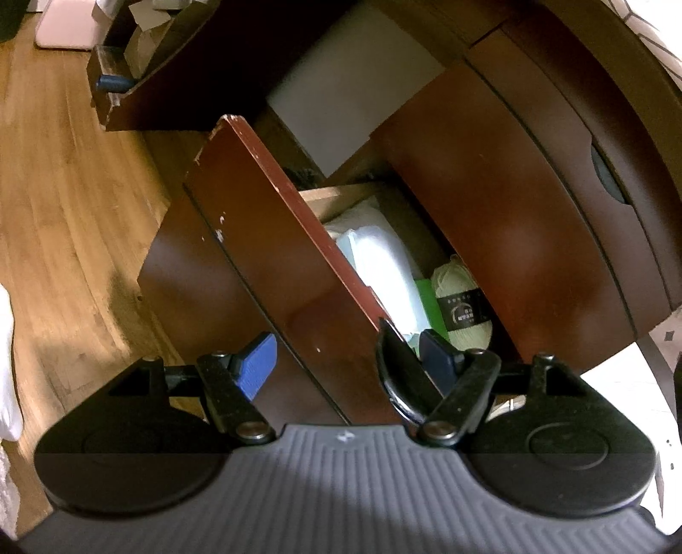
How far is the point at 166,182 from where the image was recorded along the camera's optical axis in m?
0.65

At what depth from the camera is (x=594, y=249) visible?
0.762 ft

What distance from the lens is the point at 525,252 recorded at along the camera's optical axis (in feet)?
0.87

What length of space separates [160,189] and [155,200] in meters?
0.04

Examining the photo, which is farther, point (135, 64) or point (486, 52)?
point (135, 64)

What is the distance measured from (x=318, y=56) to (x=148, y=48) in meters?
0.51

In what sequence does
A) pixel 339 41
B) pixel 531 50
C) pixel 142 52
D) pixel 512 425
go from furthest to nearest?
1. pixel 339 41
2. pixel 142 52
3. pixel 531 50
4. pixel 512 425

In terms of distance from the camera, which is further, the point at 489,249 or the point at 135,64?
the point at 135,64

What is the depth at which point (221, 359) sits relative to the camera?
94 millimetres

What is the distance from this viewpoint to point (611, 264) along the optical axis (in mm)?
225

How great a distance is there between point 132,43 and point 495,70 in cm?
91.5

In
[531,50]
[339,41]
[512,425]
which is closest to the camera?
[512,425]

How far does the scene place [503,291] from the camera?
0.28m

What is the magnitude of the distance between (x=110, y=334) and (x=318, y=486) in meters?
0.51

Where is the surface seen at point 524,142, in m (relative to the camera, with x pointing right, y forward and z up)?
(0.163, 0.242, 0.108)

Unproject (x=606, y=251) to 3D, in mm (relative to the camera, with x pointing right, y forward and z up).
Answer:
(248, 226, 10)

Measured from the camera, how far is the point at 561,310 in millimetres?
258

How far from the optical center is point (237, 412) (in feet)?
0.22

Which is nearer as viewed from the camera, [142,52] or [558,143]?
[558,143]

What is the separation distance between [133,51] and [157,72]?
0.660 feet

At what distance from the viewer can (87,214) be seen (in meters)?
0.45

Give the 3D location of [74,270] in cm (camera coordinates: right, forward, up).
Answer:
(-45.4, 38.9, -1.5)

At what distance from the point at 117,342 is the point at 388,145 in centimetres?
48.3
